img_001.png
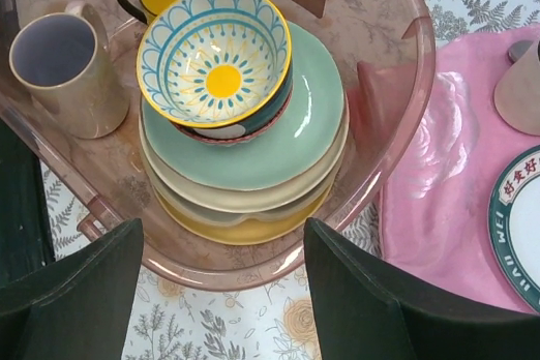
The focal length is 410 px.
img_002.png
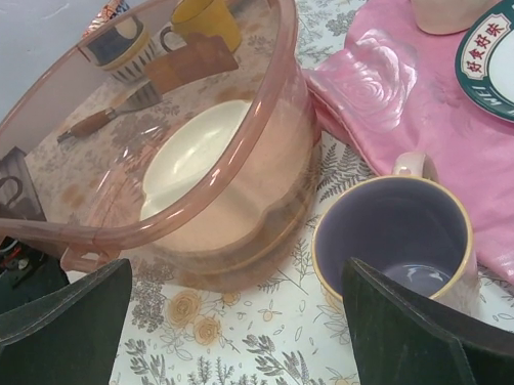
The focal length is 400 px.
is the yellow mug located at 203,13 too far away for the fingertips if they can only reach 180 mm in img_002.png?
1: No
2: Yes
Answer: 2
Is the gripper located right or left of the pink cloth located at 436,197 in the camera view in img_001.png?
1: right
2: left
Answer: 2
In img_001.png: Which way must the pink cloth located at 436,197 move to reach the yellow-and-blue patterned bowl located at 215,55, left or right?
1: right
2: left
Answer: 2
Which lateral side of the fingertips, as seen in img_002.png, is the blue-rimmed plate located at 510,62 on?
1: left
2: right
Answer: 2
